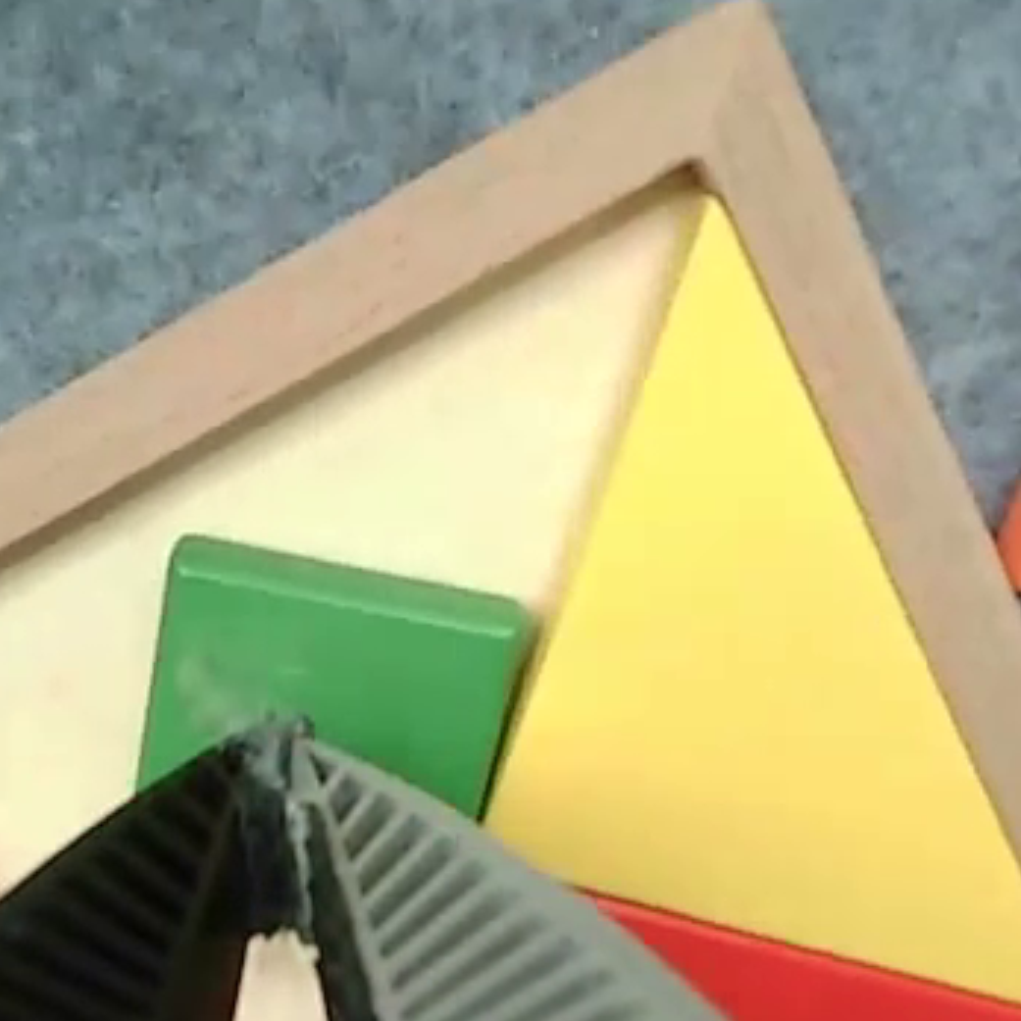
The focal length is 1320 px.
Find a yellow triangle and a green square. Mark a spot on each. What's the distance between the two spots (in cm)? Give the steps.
Yellow triangle: pixel (737, 751), depth ≈ 13.4 cm
Green square: pixel (398, 669), depth ≈ 13.1 cm
Offset across the image ≈ 3.5 cm
Depth offset = 13.4 - 13.1 = 0.3 cm
Distance = sqrt(offset across the image^2 + depth offset^2) = sqrt(3.5^2 + 0.3^2) = 3.5 cm
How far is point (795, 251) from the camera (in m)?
0.118
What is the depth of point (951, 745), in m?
0.134
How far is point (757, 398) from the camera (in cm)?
12.2
